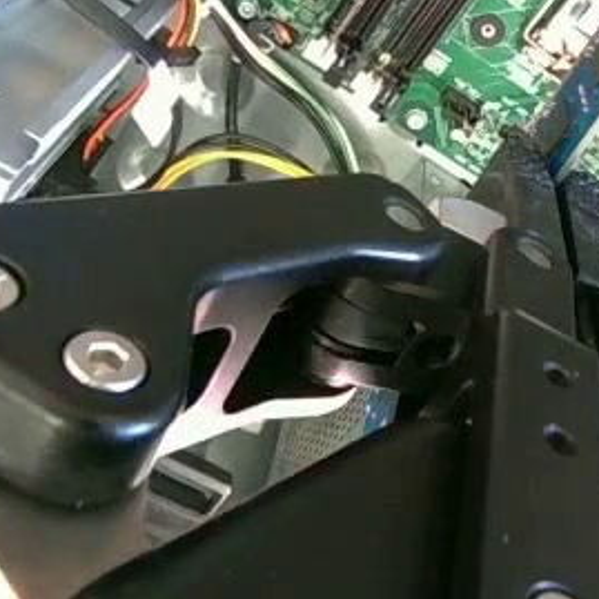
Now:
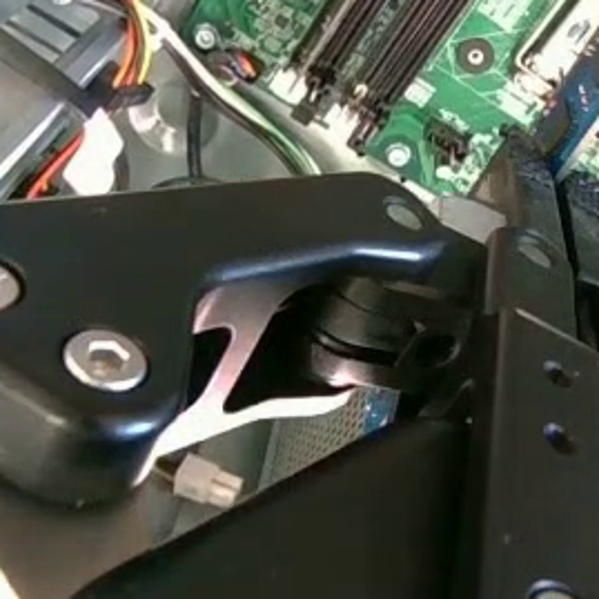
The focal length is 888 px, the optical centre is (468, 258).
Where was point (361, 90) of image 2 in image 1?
[385, 58]
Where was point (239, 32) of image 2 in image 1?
[277, 4]
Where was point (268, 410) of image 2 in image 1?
on the gripper
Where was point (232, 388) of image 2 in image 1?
on the gripper
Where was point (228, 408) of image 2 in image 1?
on the gripper
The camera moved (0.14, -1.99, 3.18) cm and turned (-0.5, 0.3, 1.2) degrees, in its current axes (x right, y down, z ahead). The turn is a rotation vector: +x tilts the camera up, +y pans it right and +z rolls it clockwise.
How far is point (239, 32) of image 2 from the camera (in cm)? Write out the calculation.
Match in image 1: (277, 4)
Lens distortion: small
Without the rotation = (277, 4) rotated by (0.5, -0.3, -1.2) degrees = (266, -1)
Shift in y = -1 − 32 = -33 px
Pixels from centre = -1 − 258 = -259 px
Depth = (focal length × move down − pixels from centre × move ahead) / shift = (888 × (-1.99) − (-259) × 3.18) / (-33) = (-1767.12 − (-823.62)) / (-33) = -943.5 / (-33) = 28.6 cm
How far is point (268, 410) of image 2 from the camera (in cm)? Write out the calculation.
Match in image 1: it moves with the camera, so can't triangulate
Depth by eye ≈ 10.5 cm
